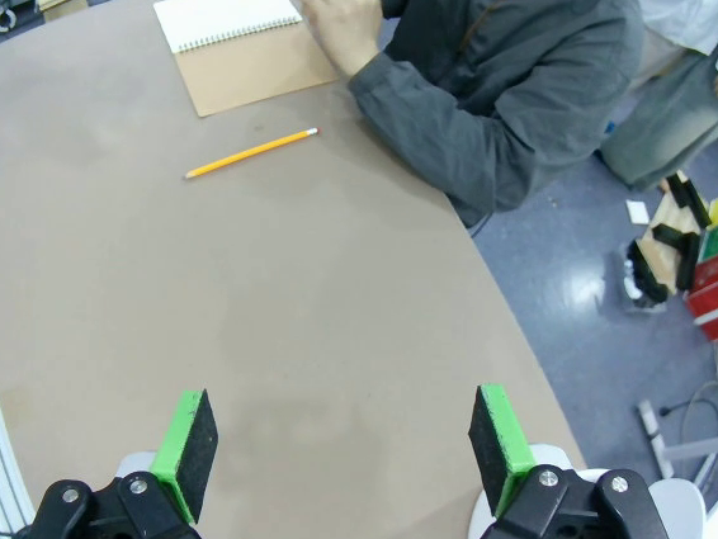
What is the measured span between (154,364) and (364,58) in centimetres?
41.1

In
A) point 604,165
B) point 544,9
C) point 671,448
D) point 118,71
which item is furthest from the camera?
point 604,165

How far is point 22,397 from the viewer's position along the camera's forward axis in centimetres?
38.7

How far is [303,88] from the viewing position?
60.1 centimetres

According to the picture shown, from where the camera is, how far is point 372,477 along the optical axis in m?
0.44

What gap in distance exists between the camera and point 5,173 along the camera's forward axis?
0.47 m

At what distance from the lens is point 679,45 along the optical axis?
1195mm

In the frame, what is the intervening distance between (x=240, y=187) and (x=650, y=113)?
1.81m

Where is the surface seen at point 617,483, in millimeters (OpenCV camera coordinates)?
(57, 47, 82)

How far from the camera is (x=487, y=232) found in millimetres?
1668

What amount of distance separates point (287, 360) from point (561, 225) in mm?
1601

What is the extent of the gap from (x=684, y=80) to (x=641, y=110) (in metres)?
0.31

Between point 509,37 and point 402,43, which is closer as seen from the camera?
point 509,37

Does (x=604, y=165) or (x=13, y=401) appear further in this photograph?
(x=604, y=165)

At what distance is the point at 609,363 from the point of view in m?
1.59

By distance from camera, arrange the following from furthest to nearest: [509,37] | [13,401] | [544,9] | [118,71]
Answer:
[118,71] > [509,37] > [544,9] > [13,401]

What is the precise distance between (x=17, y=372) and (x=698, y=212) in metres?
2.64

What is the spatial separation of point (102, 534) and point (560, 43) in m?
0.57

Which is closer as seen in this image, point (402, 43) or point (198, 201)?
point (198, 201)

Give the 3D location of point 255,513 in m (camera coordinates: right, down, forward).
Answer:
(-0.101, 0.240, 0.404)

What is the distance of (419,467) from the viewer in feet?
1.49

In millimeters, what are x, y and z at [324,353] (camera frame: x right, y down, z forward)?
(-36, 88, 478)

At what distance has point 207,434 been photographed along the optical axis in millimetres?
122
